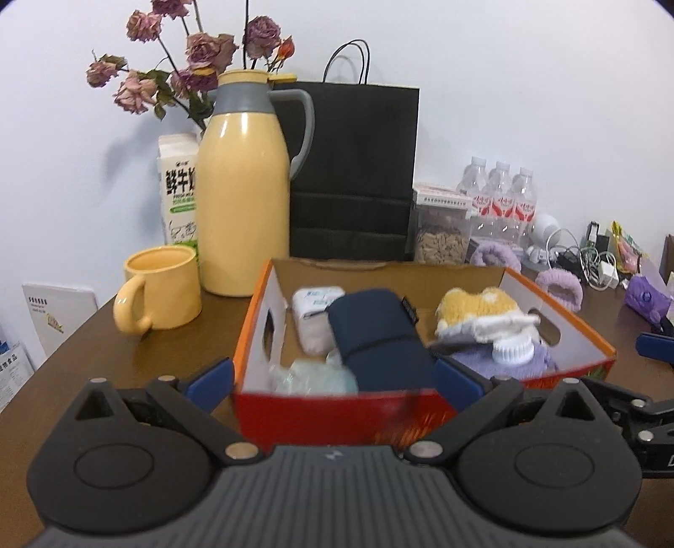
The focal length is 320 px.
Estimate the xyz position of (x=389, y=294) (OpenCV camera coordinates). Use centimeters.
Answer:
(4.9, 1.2, 28.4)

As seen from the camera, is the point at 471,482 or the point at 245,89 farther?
the point at 245,89

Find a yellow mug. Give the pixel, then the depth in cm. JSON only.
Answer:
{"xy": [160, 291], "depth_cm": 31.5}

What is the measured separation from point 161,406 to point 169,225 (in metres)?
0.47

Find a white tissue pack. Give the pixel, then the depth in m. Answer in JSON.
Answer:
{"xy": [314, 304], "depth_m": 0.318}

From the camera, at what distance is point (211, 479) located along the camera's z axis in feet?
0.16

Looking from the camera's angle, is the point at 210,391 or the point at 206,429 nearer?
the point at 206,429

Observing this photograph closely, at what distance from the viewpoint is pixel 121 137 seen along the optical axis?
1.842ft

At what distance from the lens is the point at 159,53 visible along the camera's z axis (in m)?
0.49

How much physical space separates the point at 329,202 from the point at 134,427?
1.645 feet

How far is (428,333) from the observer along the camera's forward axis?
0.36 metres

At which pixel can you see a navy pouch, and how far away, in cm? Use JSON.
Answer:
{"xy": [379, 337], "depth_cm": 24.2}

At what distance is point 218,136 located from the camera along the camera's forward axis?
353 millimetres

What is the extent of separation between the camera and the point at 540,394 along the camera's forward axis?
0.08 meters

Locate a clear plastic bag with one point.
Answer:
(312, 377)

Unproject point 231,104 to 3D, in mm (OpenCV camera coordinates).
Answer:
(-134, -231, 348)

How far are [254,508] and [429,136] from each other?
66.8 cm

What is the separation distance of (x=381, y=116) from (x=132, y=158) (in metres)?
0.56

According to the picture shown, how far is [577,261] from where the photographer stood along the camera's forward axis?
59.5cm

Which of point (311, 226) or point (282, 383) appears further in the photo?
point (311, 226)

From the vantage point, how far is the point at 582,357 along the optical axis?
0.24m

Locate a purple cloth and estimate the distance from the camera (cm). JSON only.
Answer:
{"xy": [476, 359], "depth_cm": 25.6}
